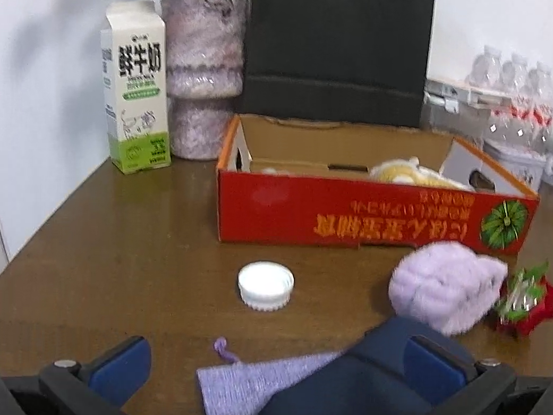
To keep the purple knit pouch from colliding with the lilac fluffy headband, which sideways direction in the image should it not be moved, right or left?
right
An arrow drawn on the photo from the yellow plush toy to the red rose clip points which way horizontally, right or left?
right
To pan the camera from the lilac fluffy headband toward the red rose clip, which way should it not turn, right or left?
left
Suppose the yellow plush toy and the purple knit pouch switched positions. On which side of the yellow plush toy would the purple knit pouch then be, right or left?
right
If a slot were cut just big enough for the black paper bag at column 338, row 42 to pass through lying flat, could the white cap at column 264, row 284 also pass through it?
yes
